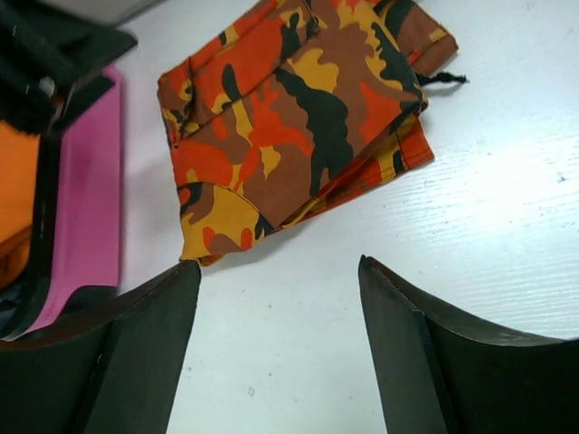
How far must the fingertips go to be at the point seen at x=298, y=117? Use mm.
226 millimetres
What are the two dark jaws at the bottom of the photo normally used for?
They are used to grip and pick things up.
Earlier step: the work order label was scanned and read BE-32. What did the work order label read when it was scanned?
BE-32
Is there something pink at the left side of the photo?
Yes, there is.
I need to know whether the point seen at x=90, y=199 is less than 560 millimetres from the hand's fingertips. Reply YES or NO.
YES
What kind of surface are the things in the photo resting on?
A plain white, smooth surface
